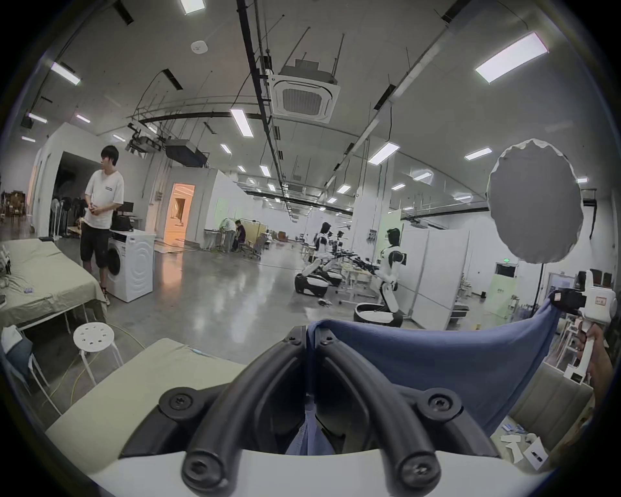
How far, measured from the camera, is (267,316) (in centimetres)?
251.6

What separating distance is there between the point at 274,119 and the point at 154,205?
5.629 m

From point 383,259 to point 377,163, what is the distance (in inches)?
120.25

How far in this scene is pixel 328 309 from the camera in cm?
324.8

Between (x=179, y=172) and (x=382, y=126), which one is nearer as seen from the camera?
(x=382, y=126)

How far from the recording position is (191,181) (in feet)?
19.388

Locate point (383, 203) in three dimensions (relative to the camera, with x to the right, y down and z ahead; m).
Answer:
(2.543, -1.619, 5.963)

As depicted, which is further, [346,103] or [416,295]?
[346,103]

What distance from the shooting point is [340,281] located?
5.008 meters

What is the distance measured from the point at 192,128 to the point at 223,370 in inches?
330.59

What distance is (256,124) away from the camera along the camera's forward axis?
556.9 centimetres

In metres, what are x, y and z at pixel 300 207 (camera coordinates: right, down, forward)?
(-0.464, -1.841, 7.992)

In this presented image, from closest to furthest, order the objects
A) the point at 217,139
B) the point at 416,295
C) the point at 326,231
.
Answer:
the point at 416,295, the point at 326,231, the point at 217,139

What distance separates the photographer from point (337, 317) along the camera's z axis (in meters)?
2.932

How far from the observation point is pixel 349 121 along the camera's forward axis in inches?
201.01

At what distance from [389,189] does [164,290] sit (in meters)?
6.904

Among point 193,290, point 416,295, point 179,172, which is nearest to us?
point 193,290

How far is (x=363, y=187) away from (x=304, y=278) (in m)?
4.038

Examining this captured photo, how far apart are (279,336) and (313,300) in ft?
5.367

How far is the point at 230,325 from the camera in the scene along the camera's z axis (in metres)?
1.981

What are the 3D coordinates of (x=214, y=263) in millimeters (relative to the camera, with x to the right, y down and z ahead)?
(-2714, 408, 4751)

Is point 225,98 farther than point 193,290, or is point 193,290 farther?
point 225,98

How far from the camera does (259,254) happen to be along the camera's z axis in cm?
695.6
